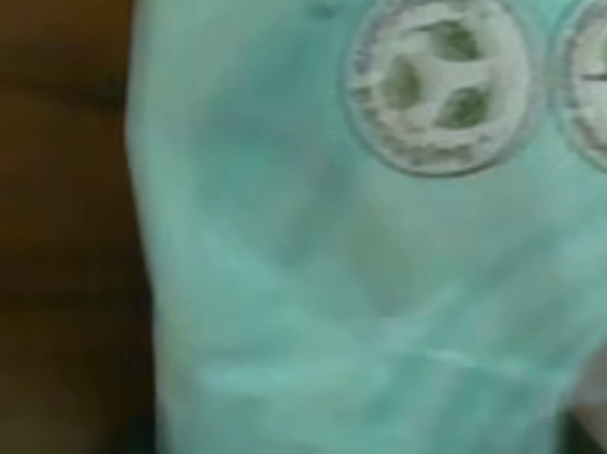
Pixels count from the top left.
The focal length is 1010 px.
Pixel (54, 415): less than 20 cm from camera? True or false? True
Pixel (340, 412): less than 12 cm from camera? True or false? True
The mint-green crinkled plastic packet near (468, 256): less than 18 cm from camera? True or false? True
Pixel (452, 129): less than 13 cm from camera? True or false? True
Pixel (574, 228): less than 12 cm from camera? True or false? True
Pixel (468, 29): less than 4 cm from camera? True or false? False
